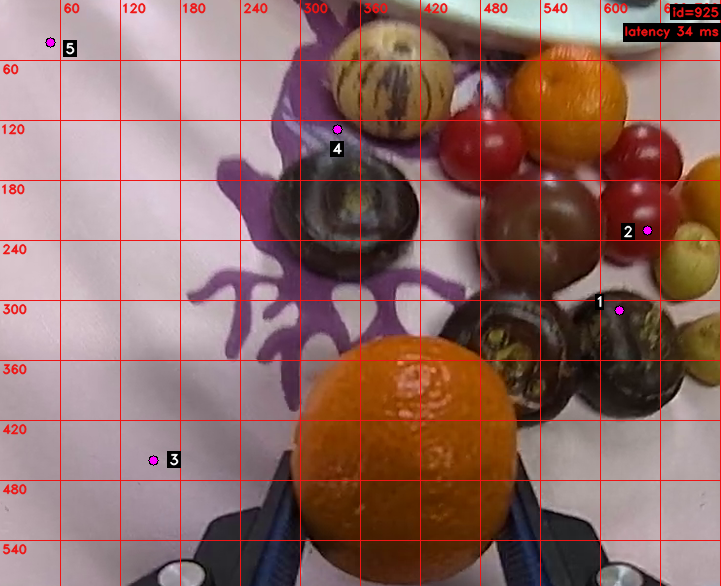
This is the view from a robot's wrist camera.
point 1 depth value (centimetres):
17.2
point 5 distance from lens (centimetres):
20.4
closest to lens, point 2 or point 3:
point 3
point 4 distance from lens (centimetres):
20.4
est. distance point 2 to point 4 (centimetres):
11.2
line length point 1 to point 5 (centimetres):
23.3
